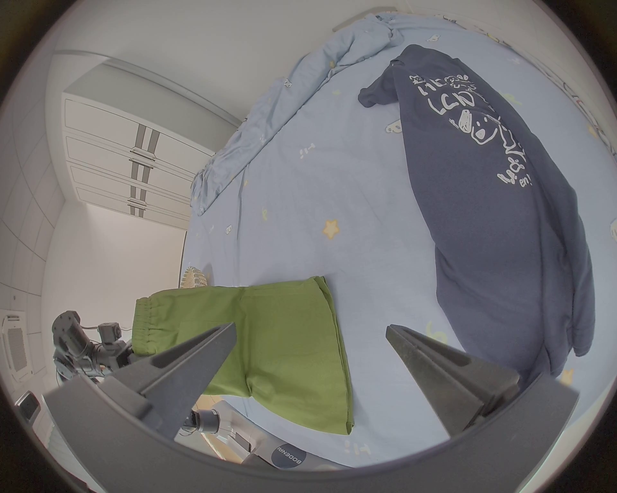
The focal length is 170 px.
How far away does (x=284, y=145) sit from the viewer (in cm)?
47.3

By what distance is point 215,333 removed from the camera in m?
0.076

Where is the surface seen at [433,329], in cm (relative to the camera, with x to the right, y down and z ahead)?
(15.3, 10.1, 16.0)

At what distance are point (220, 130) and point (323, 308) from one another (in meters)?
1.667

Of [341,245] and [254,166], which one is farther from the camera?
[254,166]

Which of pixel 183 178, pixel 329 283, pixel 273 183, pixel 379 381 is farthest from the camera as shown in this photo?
pixel 183 178

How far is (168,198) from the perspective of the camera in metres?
1.455

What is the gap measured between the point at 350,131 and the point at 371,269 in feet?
0.978

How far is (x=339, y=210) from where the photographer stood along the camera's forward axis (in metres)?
0.291

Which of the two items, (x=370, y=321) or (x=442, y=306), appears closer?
(x=442, y=306)

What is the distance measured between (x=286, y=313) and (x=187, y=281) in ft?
2.138

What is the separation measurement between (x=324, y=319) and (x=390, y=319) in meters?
0.102

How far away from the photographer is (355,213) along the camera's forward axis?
0.270m

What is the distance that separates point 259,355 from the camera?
0.294 m

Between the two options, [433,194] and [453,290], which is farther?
[433,194]

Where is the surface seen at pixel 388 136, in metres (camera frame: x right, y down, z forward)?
(0.149, -0.202, 0.253)

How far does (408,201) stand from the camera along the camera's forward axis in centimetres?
21.6

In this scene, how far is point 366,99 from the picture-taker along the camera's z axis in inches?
11.19

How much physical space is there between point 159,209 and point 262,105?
1.887 m

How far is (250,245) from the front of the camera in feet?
1.504

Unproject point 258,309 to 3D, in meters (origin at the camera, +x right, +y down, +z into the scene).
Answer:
(-0.107, 0.137, 0.341)

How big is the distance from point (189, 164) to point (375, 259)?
5.269ft

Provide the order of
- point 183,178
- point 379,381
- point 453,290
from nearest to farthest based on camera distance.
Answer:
point 453,290, point 379,381, point 183,178
